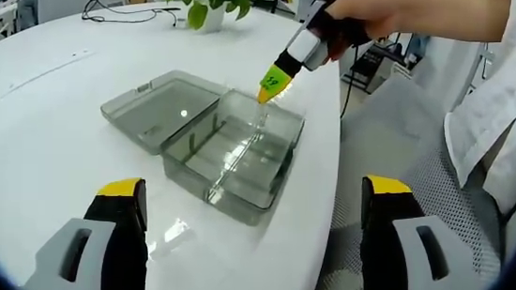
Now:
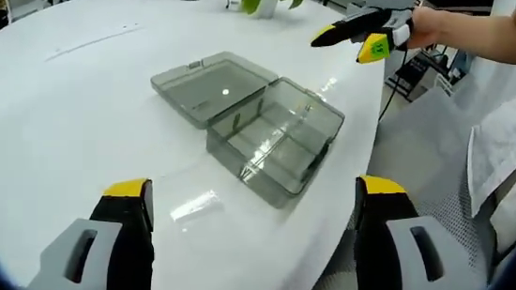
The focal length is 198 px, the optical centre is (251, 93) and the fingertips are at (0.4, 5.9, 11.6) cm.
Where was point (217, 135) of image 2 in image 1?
[173, 159]
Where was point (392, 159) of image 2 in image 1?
[362, 151]
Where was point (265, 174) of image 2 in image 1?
[232, 192]
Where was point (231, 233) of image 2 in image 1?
[208, 259]
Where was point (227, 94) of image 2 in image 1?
[186, 115]
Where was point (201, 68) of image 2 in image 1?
[150, 90]
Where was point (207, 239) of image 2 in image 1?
[185, 269]
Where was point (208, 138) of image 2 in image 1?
[165, 163]
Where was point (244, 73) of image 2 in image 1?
[195, 90]
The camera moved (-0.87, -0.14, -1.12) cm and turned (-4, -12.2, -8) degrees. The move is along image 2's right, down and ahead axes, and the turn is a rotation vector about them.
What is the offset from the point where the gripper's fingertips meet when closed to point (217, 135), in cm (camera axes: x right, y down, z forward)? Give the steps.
In image 1: (173, 159)
Lens distortion: small
With the camera's turn undone = (173, 159) rotated by (4, 12.2, 8) degrees = (213, 133)
Shift in x = 213 − 217 = -4 px, too small to triangulate
Estimated depth ≈ 18.8 cm
Right of the camera ≈ -3.4 cm
Down from the camera ≈ 4.1 cm
Offset = (right, down, depth) − fingertips = (-3.4, 4.1, 18.8) − (0.4, 5.9, 11.6) = (-3.8, -1.8, 7.2) cm
Between the fingers? no
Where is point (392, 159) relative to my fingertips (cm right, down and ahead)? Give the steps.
In image 1: (362, 151)
Lens distortion: too large to triangulate
Estimated depth ≈ 24.4 cm
Right of the camera ≈ 22.4 cm
Down from the camera ≈ 10.4 cm
Offset = (right, down, depth) − fingertips = (22.4, 10.4, 24.4) − (0.4, 5.9, 11.6) = (22.0, 4.5, 12.8) cm
Between the fingers? no
